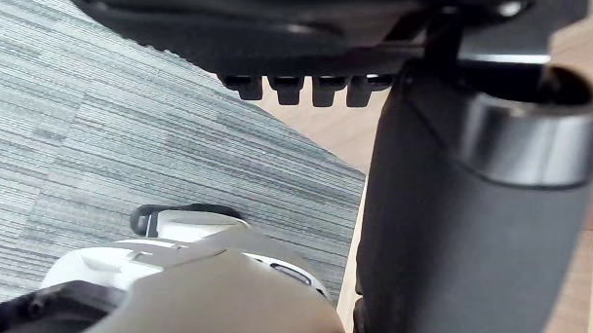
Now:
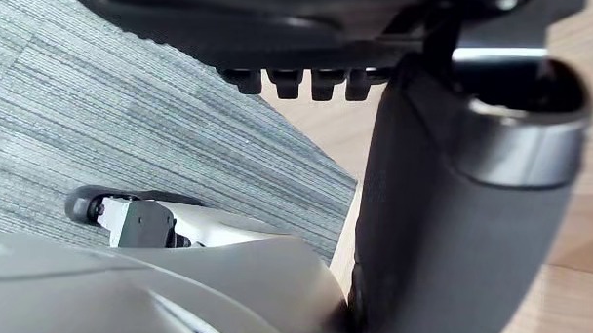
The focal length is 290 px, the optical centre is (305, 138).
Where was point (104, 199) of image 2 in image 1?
[159, 213]
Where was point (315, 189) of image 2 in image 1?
[328, 185]
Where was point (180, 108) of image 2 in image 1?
[206, 133]
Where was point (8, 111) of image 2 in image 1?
[76, 156]
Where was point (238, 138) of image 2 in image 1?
[256, 151]
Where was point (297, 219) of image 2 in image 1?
[316, 213]
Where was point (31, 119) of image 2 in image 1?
[94, 160]
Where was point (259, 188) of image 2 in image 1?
[280, 190]
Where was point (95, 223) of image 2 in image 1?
[155, 233]
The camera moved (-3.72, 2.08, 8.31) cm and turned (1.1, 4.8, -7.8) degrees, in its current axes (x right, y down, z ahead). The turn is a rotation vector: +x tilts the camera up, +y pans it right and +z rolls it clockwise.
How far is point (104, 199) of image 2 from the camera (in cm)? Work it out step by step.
In image 1: (159, 213)
Lens distortion: small
Without the rotation = (159, 213) rotated by (-1.1, -4.8, 7.8) degrees = (116, 199)
Shift in x = 116 - 104 = 12 px
Pixels from centre = 116 - 305 = -189 px
Depth = (focal length * move right - pixels from centre * move ahead) / shift = (290 * (-3.72) - (-189) * 8.31) / 12 = (-1078.8 - (-1570.59)) / 12 = 491.79 / 12 = 41.0 cm
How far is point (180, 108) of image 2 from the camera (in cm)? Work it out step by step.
In image 1: (206, 133)
Lens distortion: small
Without the rotation = (206, 133) rotated by (-1.1, -4.8, 7.8) degrees = (179, 123)
Shift in y = 123 - 108 = 15 px
Pixels from centre = 123 - 138 = -15 px
Depth = (focal length * move down - pixels from centre * move ahead) / shift = (290 * 2.08 - (-15) * 8.31) / 15 = (603.2 - (-124.65)) / 15 = 727.85 / 15 = 48.5 cm
